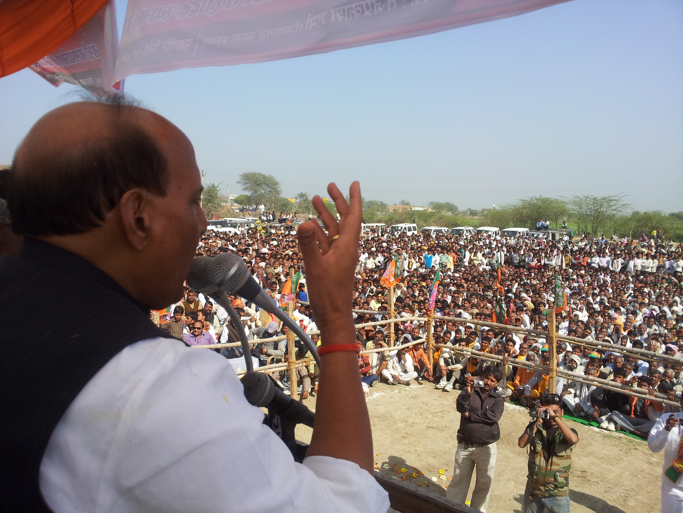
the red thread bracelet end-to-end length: 6.0 cm
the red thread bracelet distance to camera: 87.2 cm
